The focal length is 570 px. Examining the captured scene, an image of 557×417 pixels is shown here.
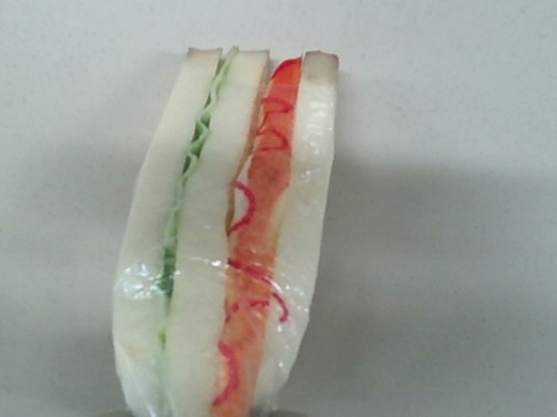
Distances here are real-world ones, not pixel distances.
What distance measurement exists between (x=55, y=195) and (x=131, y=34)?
0.07 meters

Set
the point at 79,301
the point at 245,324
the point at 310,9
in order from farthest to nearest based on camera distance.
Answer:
the point at 79,301 > the point at 310,9 > the point at 245,324

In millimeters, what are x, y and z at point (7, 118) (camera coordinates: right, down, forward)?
(-96, -32, 195)

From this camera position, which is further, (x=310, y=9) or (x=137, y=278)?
(x=310, y=9)

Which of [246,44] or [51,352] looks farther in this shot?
[51,352]

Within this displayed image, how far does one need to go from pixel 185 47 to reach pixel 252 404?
0.407 ft

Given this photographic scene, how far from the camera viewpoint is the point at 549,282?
0.22 meters

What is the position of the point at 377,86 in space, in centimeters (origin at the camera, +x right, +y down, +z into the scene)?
(3.5, -4.3, 20.1)

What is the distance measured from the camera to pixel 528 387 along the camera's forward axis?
233 mm

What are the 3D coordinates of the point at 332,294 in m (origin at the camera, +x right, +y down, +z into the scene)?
(0.020, 0.033, 0.219)

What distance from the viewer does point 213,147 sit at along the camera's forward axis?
5.86 inches

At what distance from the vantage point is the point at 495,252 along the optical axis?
0.22 metres

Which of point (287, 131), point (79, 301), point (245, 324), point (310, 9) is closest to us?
point (245, 324)

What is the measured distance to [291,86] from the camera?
165 millimetres

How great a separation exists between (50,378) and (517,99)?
0.21 metres

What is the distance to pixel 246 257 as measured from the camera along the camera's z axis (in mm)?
134

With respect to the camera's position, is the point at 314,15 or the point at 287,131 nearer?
the point at 287,131

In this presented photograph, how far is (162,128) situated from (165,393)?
0.07 metres

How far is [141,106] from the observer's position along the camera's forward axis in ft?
0.65

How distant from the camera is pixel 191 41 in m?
0.19

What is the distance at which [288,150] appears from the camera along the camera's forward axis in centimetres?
15.1

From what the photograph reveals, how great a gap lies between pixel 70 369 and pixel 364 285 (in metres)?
0.12
